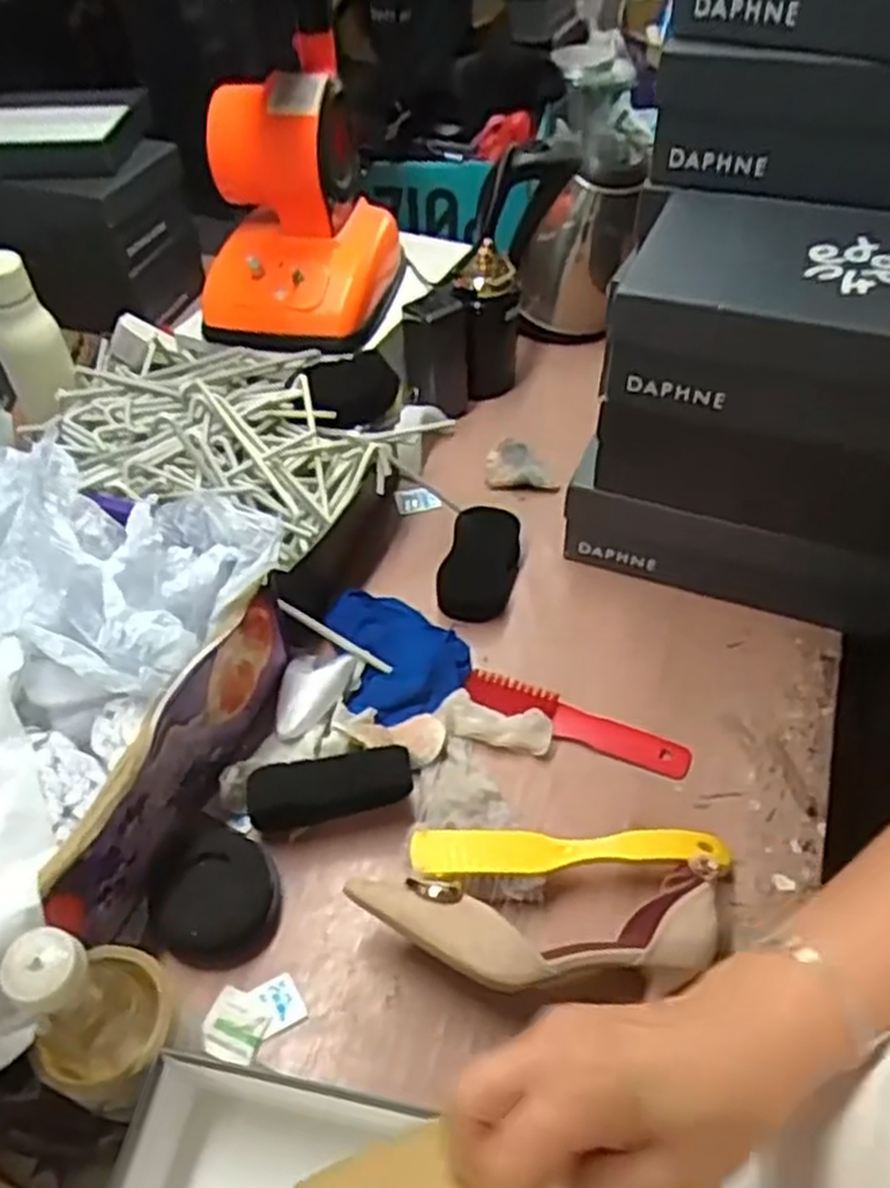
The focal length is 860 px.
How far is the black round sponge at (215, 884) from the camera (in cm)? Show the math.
Edge pixels: (255, 841), (184, 964)
Actual span parallel to the image plane ≈ 10.5 cm
Apparent span = √((255 - 184)² + (964 - 841)²) = 142 px
Depth = focal length · actual span / apparent span = 860 · 10.5 / 142 = 63.6 cm
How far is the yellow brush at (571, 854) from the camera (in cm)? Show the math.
Edge pixels: (408, 854), (729, 854)
Actual span parallel to the image plane ≈ 23.7 cm
Apparent span = 729 - 408 = 321 px
Depth = focal length · actual span / apparent span = 860 · 23.7 / 321 = 63.5 cm
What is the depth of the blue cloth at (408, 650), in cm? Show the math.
Edge pixels: (327, 615), (471, 672)
Actual span parallel to the image plane ≈ 13.8 cm
Apparent span = √((471 - 327)² + (672 - 615)²) = 155 px
Depth = focal length · actual span / apparent span = 860 · 13.8 / 155 = 76.6 cm
